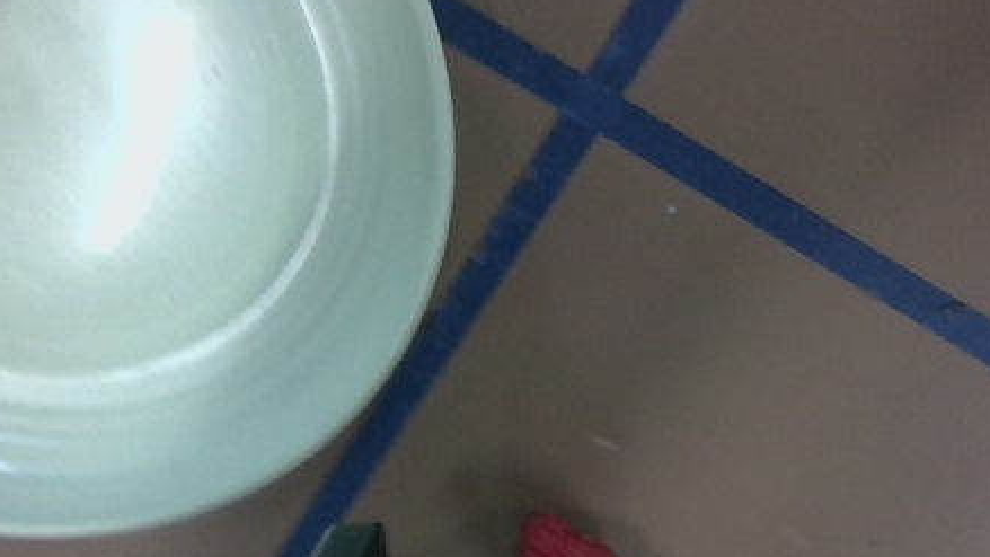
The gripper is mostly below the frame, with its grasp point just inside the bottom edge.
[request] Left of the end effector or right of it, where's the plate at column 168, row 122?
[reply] Left
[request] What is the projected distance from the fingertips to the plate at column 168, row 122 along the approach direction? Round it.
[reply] 8 centimeters
